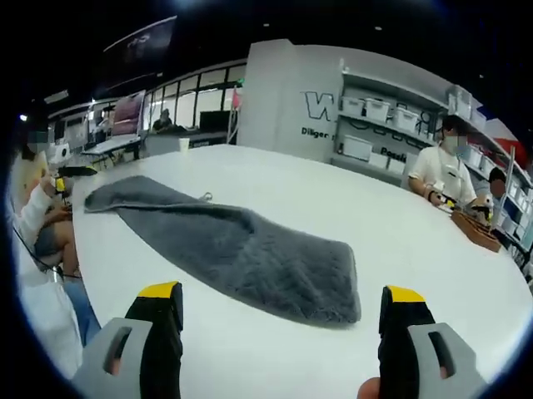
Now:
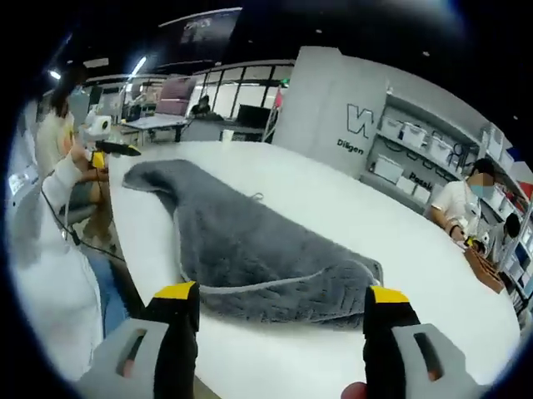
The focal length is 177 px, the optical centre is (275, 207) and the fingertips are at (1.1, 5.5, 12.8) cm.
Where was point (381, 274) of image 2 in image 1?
[354, 257]
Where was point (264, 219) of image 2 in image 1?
[222, 221]
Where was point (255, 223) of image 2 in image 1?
[214, 226]
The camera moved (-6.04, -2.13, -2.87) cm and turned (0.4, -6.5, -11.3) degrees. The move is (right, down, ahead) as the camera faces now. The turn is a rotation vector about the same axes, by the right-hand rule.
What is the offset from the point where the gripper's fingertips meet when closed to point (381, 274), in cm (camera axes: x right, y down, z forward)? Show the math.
Match in image 1: (354, 257)
Lens distortion: too large to triangulate
Estimated depth ≈ 28.6 cm
Right of the camera ≈ 20.9 cm
Down from the camera ≈ 13.4 cm
Offset = (right, down, depth) - fingertips = (20.9, 13.4, 28.6) - (1.1, 5.5, 12.8) = (19.8, 7.9, 15.8) cm
Between the fingers? no
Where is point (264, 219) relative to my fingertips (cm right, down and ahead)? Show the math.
Match in image 1: (222, 221)
Lens distortion: too large to triangulate
Estimated depth ≈ 37.2 cm
Right of the camera ≈ -2.3 cm
Down from the camera ≈ 2.7 cm
Offset = (right, down, depth) - fingertips = (-2.3, 2.7, 37.2) - (1.1, 5.5, 12.8) = (-3.4, -2.8, 24.4) cm
Between the fingers? no
